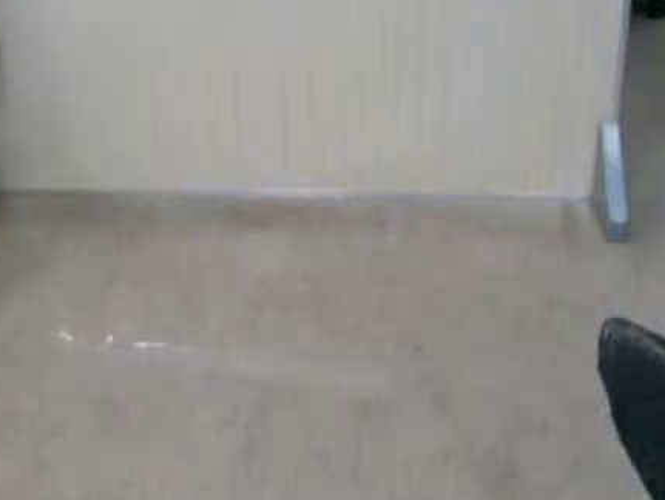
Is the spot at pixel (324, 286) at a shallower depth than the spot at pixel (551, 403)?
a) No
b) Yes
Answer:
a) No
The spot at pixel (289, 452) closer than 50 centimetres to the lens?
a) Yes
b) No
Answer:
b) No
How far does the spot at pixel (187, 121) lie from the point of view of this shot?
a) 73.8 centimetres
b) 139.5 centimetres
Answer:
b) 139.5 centimetres
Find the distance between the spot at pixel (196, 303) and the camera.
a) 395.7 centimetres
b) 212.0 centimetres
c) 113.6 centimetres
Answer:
c) 113.6 centimetres
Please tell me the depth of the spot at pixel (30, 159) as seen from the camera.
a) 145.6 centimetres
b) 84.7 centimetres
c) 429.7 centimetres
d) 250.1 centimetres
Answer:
a) 145.6 centimetres
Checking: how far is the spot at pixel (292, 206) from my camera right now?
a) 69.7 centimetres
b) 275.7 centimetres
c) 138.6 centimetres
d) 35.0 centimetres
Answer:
c) 138.6 centimetres
